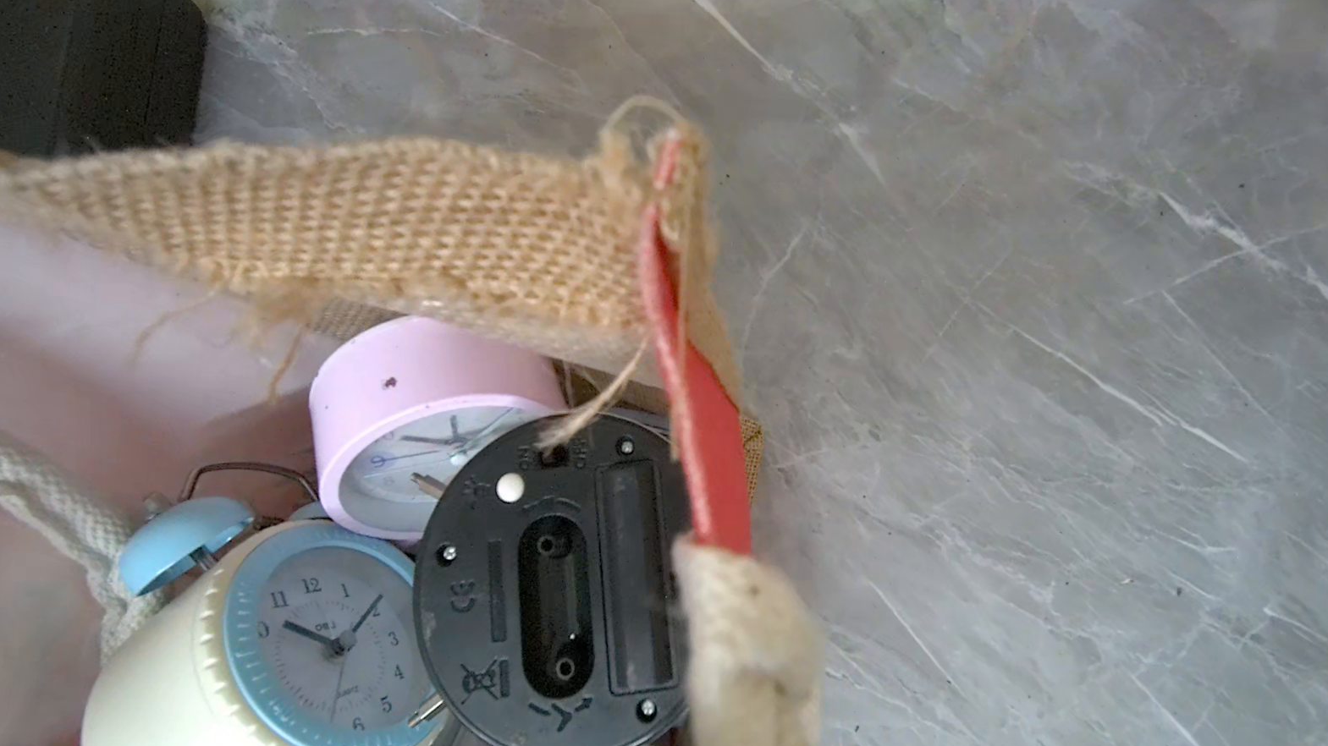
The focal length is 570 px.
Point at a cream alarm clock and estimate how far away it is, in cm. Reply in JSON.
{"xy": [245, 733], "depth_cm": 13.9}
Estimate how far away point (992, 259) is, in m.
0.311
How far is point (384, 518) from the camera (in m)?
0.169
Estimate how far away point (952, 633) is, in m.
0.279
